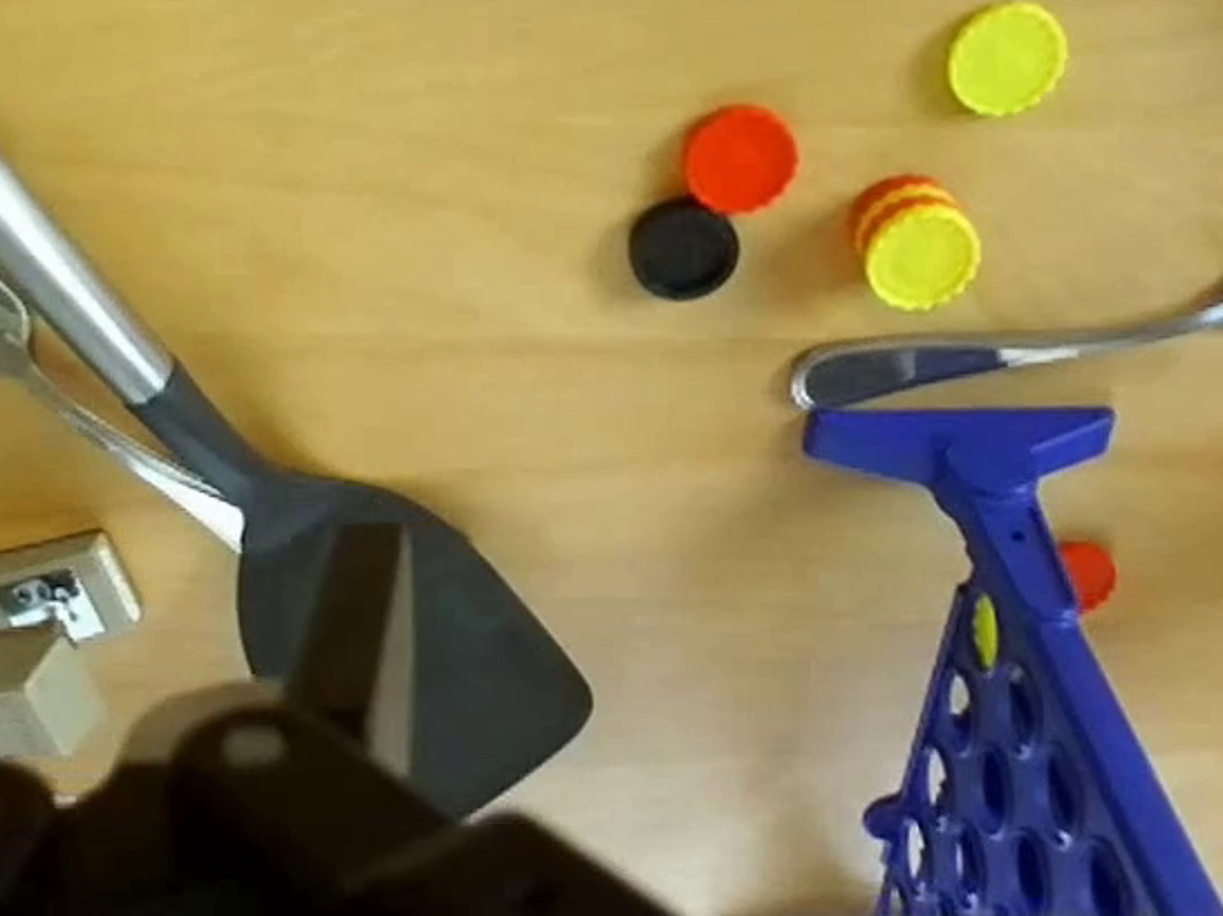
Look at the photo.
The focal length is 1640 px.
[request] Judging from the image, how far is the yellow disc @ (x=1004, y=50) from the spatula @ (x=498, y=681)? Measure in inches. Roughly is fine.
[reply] Around 10 inches.
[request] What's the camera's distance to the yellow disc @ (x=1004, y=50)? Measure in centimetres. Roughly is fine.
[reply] Around 45 centimetres.
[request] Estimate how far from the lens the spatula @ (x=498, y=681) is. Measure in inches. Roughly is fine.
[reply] Around 21 inches.
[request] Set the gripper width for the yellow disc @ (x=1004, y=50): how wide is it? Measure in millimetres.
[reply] Around 33 millimetres.
